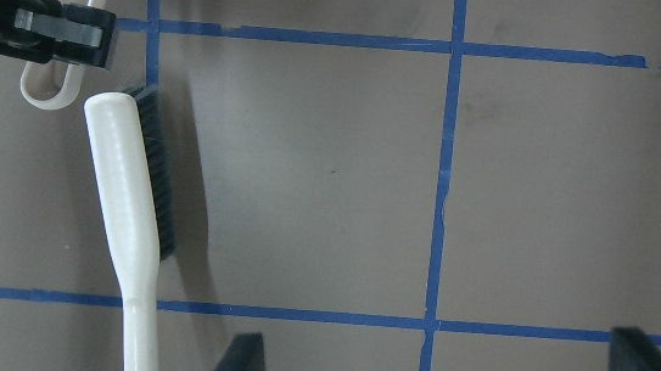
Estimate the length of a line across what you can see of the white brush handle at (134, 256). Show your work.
True size ≈ 3.4 cm
Edge pixels: (113, 259), (158, 253)
Apparent size = √((158 − 113)² + (259 − 253)²) = 45 px
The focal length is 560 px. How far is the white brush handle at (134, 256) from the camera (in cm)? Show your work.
Depth = focal length × true size / apparent size = 560 × 3.4 / 45 = 42.3 cm
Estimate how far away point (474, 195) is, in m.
0.471
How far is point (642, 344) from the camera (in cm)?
13.3
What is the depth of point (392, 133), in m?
0.463
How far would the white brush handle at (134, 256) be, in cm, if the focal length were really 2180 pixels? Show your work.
Depth = focal length × true size / apparent size = 2180 × 3.4 / 45 = 164.7 cm
